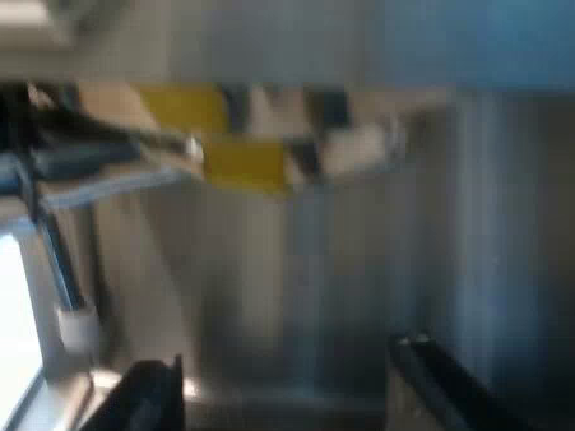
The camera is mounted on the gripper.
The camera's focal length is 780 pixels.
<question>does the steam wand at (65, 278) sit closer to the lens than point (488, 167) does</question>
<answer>No.</answer>
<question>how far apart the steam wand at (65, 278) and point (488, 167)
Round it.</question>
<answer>About 5 inches.</answer>
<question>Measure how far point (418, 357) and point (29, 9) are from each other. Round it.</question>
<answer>About 3 inches.</answer>
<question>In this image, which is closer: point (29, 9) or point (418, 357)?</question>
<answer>Point (29, 9).</answer>
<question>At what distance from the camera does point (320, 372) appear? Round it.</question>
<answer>About 10 inches.</answer>
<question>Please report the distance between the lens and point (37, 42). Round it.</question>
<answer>About 3 inches.</answer>
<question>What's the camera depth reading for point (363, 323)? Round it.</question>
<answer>About 10 inches.</answer>
